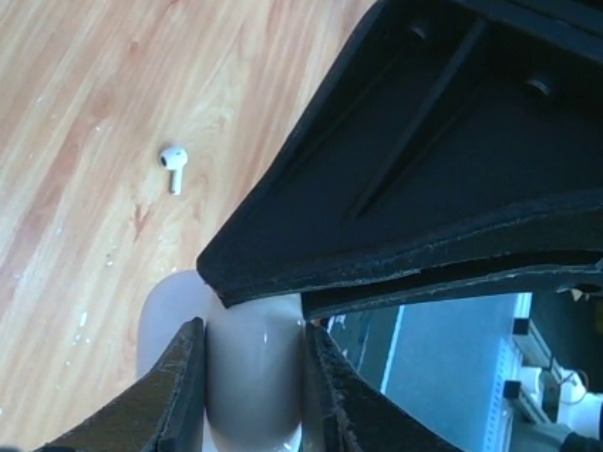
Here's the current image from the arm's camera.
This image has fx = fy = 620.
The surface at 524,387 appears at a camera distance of 39.6 in.
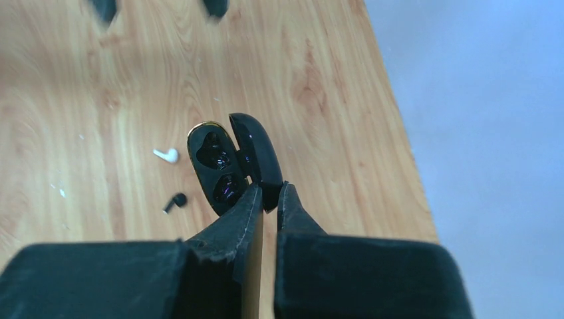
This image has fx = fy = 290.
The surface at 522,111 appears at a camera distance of 12.0 in.
